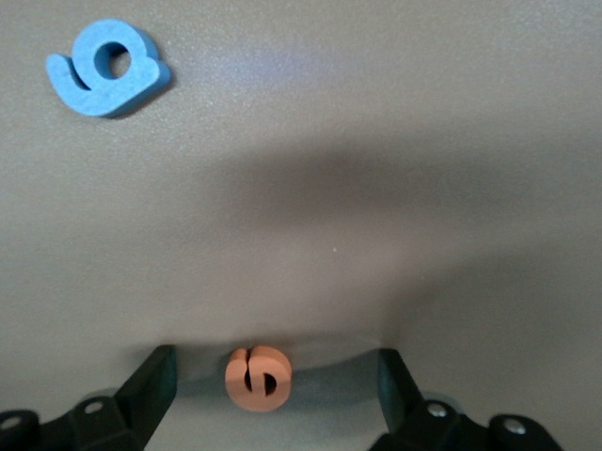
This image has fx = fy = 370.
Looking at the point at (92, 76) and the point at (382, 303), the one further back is the point at (382, 303).
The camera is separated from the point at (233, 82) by 12.2cm.
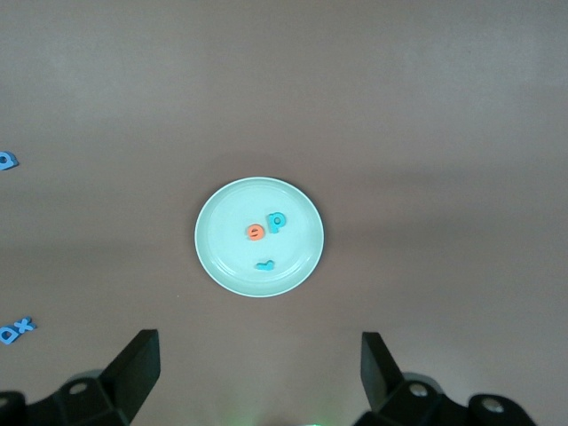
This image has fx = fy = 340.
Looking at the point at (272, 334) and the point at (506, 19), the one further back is the point at (272, 334).
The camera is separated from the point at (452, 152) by 52.8cm.
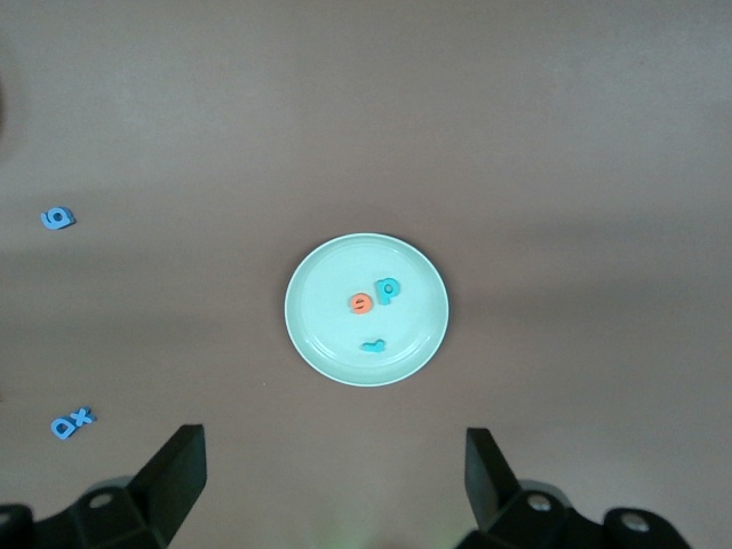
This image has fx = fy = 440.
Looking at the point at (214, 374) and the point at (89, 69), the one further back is the point at (214, 374).
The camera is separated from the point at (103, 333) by 58.4cm.
